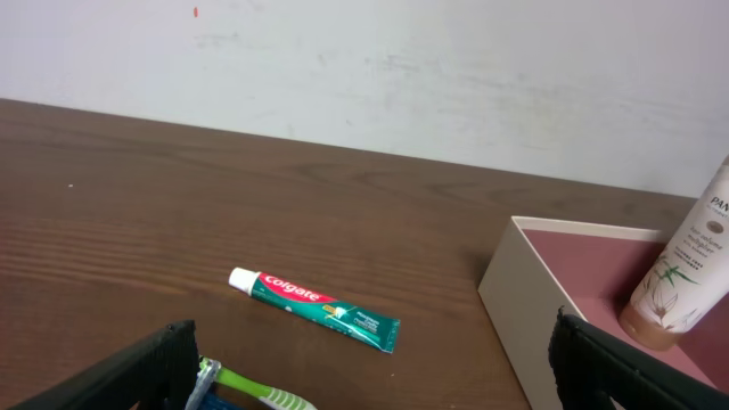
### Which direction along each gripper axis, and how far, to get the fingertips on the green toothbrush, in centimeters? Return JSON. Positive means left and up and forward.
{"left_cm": 8.9, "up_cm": -13.8, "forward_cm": 9.6}

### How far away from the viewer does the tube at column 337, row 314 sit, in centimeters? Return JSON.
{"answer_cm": 29.7}

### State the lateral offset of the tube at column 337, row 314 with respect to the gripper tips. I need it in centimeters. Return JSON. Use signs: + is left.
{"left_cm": 2.4}

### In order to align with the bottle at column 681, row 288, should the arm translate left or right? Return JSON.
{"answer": "right"}

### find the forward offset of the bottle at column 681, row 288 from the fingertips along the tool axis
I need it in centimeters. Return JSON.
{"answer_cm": 17.0}

